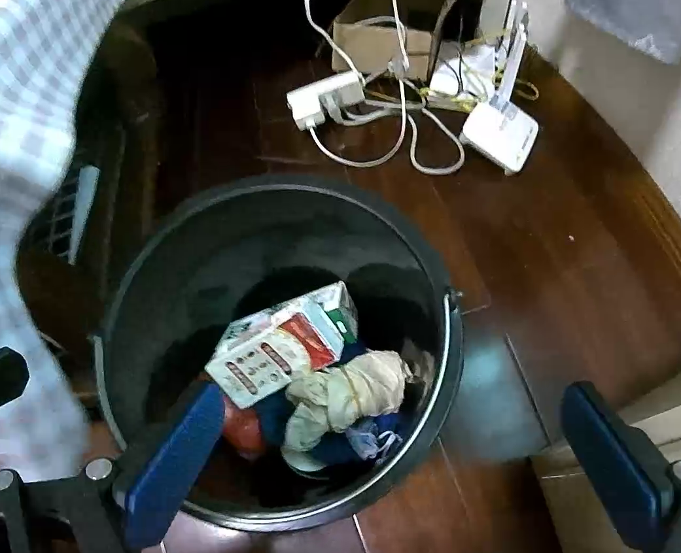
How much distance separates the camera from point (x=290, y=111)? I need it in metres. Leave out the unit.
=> 0.703
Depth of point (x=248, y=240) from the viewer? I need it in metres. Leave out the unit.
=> 0.342
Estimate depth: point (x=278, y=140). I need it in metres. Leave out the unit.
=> 0.668
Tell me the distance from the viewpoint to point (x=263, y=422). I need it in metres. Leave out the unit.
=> 0.347
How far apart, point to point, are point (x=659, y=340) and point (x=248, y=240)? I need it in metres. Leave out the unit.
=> 0.558
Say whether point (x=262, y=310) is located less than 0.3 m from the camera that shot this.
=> no
